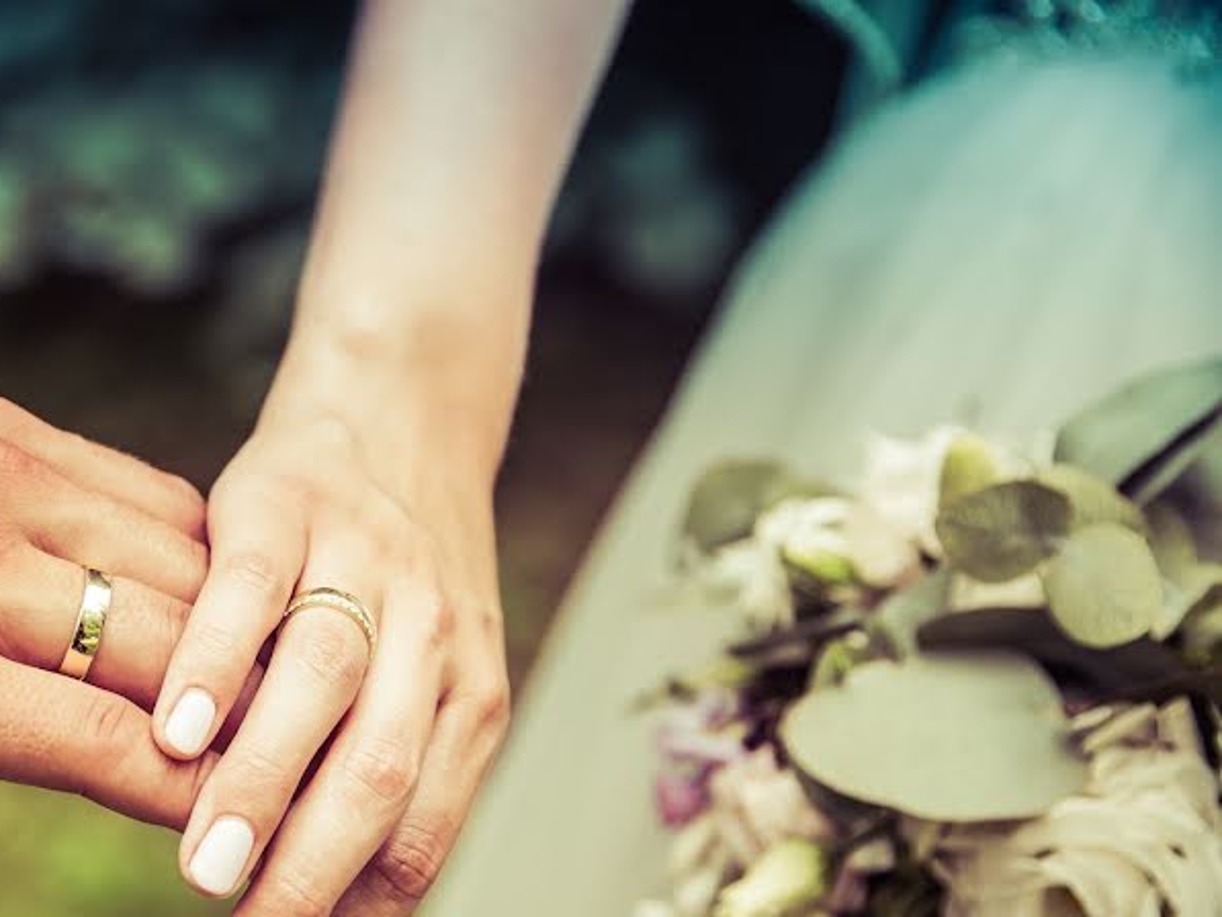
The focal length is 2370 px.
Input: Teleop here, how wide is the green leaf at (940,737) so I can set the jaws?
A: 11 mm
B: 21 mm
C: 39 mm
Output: C
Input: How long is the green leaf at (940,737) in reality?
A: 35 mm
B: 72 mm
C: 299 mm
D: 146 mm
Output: B
